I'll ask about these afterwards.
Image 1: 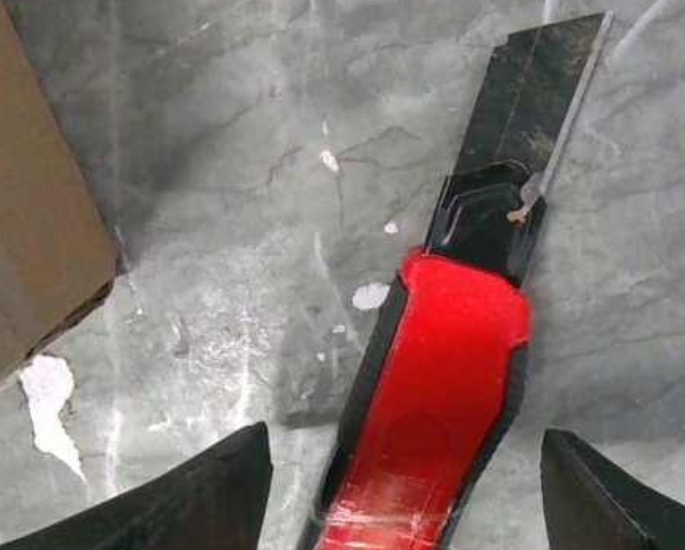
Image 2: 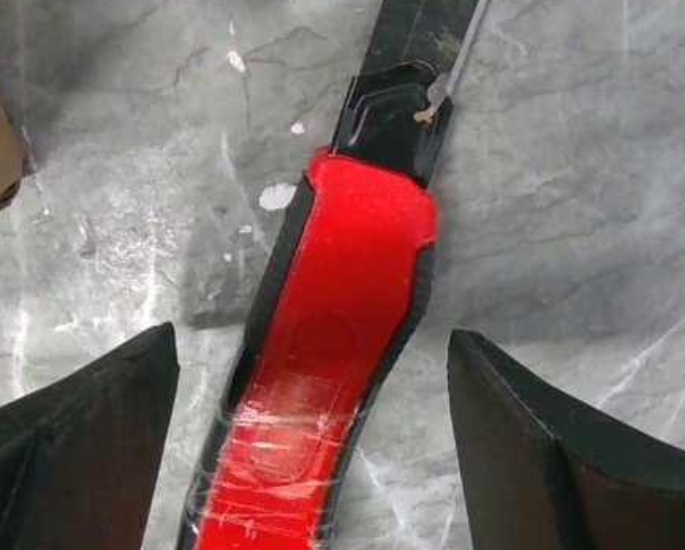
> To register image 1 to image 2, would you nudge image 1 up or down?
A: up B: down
A
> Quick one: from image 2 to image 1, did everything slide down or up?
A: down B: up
A
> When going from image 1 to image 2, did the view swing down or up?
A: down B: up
A
